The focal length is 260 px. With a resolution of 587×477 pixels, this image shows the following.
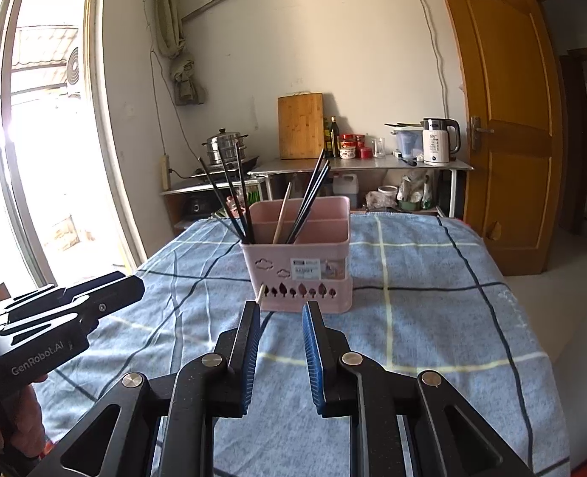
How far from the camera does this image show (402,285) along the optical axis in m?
0.390

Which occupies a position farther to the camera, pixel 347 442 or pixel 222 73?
pixel 222 73

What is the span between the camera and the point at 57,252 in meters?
2.737

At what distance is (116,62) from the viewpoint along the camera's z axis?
103.2cm

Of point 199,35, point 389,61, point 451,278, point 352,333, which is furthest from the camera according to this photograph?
point 199,35

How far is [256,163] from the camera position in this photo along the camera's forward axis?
5.932ft

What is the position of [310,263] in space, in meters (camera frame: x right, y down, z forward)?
(0.022, 0.032, 0.339)

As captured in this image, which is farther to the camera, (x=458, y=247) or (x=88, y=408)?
(x=458, y=247)

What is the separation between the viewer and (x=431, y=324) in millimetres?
300

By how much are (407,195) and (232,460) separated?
163.7 cm

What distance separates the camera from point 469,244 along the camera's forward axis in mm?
466

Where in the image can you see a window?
[47, 150]

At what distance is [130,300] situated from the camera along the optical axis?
0.148 m

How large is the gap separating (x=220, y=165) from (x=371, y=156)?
3.056ft

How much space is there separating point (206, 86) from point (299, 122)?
804 mm

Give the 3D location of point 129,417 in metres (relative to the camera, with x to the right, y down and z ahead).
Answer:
(-0.043, 0.047, 0.047)

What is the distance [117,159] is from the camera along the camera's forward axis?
47.93 inches

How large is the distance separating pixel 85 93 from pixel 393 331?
1.835 metres
